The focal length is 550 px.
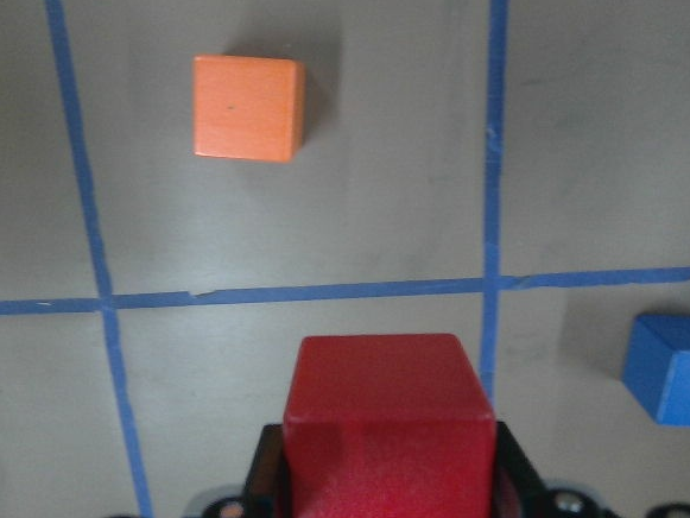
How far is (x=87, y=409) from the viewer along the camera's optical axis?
38.1 cm

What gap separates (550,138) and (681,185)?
0.085 metres

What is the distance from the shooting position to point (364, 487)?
0.438 ft

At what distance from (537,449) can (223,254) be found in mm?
253

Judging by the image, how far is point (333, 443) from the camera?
131 millimetres

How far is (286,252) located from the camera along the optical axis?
0.342 meters

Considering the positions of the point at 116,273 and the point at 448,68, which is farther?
the point at 116,273

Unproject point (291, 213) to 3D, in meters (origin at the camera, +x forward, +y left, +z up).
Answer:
(0.334, 0.033, 0.028)

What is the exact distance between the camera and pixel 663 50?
29.9 centimetres

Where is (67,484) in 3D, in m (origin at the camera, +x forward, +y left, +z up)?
(0.401, 0.202, -0.164)

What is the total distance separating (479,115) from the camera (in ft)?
1.025

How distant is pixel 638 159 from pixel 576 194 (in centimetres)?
3.9

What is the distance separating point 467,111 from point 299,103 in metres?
0.096

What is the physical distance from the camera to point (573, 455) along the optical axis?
385mm

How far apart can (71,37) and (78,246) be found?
12.3 cm

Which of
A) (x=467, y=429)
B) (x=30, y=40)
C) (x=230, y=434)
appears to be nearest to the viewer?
(x=467, y=429)

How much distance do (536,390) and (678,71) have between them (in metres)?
0.212

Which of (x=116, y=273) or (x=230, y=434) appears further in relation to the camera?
(x=230, y=434)

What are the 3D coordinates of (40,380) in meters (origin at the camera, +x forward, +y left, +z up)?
(0.374, 0.207, -0.083)

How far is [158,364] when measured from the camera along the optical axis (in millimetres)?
368

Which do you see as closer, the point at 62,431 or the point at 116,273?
the point at 116,273

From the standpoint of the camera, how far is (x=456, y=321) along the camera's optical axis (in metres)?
0.354

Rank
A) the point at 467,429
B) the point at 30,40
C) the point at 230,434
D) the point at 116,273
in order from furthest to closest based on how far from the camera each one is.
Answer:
the point at 230,434, the point at 116,273, the point at 30,40, the point at 467,429
